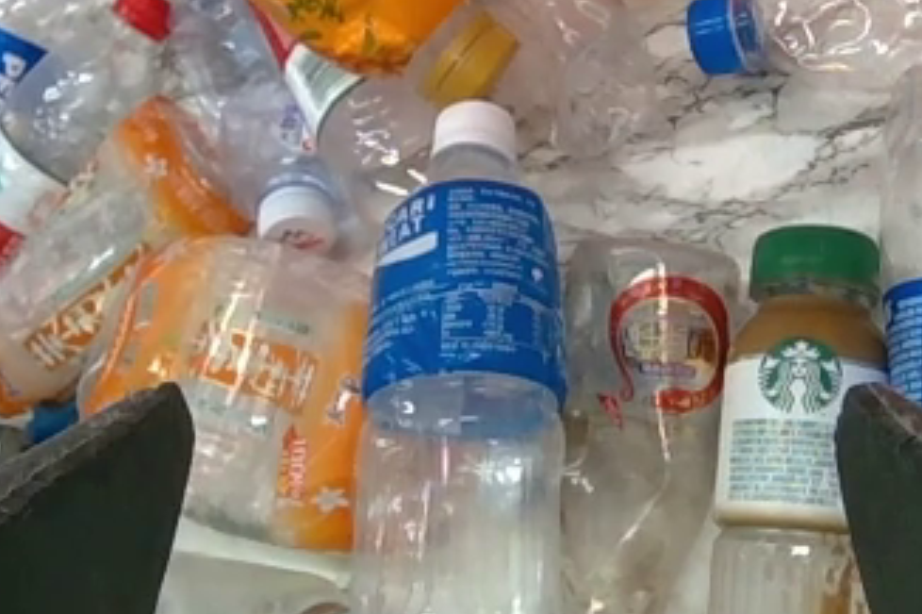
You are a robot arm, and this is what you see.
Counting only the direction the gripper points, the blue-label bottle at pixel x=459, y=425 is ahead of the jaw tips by 100 mm.
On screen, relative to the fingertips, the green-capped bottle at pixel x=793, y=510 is lower.
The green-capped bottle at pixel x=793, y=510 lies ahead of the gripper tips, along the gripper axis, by 67 mm.
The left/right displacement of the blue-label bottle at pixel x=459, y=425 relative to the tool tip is 22 mm left.
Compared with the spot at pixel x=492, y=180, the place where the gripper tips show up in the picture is lower.
